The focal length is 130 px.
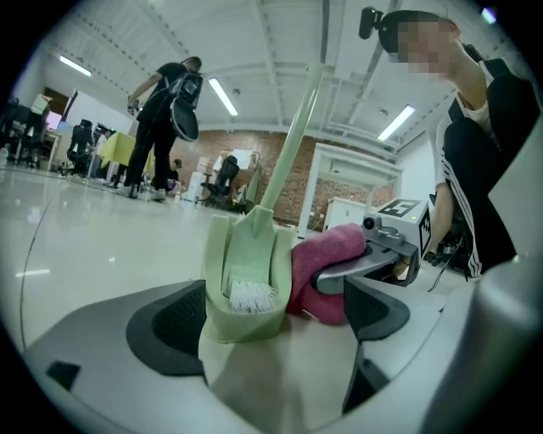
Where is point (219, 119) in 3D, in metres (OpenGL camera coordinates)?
(-1.916, 3.248, -3.507)

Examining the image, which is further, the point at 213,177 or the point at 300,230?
the point at 213,177

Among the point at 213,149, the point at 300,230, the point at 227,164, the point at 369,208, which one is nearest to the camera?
the point at 300,230

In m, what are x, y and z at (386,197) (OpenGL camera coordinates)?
(2.922, 0.470, -2.738)

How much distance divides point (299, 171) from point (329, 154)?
2.295m

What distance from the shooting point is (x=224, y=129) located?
3.473m

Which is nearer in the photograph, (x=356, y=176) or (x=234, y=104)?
(x=356, y=176)

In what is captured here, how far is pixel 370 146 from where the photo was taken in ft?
9.113

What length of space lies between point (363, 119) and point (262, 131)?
8.874ft

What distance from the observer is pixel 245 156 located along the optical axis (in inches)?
114.43

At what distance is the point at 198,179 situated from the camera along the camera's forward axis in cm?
319.0

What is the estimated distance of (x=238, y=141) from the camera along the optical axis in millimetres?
3405

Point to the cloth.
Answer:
(312, 258)

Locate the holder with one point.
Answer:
[246,327]

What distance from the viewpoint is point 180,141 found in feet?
12.410

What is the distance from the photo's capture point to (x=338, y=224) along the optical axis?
2.524 meters

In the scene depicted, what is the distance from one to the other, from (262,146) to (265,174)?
0.862 meters

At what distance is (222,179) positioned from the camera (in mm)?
2404

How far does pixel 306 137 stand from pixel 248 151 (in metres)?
1.635
